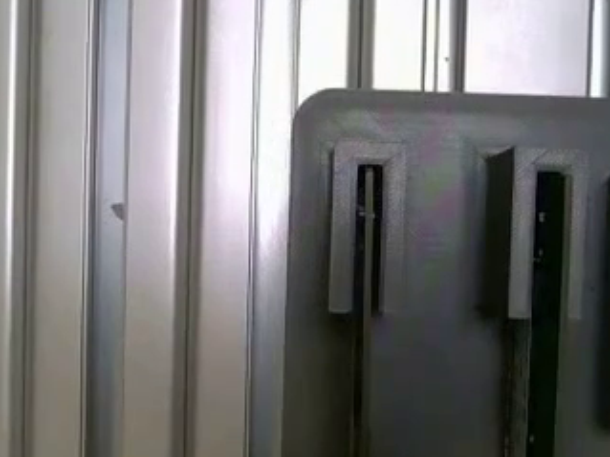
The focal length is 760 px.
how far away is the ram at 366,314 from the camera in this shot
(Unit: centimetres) about 15.5 cm
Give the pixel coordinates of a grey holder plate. 435,412
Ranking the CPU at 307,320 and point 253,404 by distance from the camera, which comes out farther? not visible
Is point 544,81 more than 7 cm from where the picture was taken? yes
